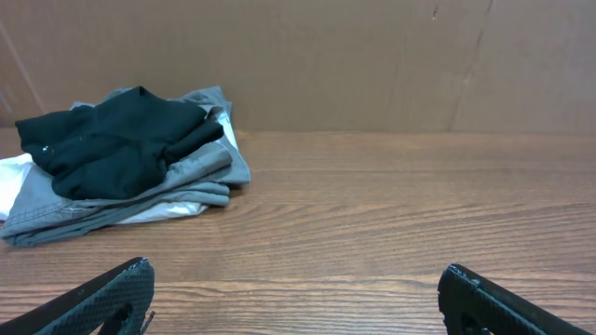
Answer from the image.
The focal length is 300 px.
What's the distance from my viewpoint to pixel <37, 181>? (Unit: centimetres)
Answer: 34.9 cm
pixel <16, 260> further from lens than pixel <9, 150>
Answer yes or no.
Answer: No
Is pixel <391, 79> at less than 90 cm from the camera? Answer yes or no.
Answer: Yes
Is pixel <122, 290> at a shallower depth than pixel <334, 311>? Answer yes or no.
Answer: Yes
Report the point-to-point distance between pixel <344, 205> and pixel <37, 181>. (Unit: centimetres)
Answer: 37.0 cm
